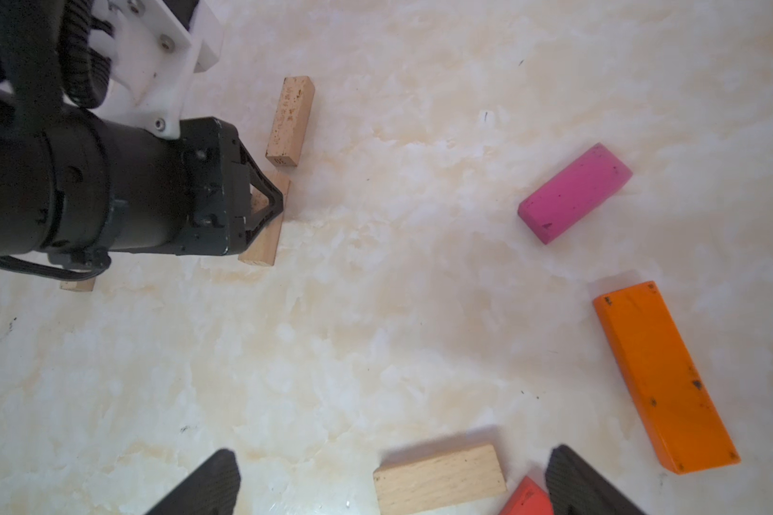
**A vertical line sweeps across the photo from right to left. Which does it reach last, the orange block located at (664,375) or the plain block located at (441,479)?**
the plain block

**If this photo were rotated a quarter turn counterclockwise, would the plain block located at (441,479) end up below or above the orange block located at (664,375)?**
below

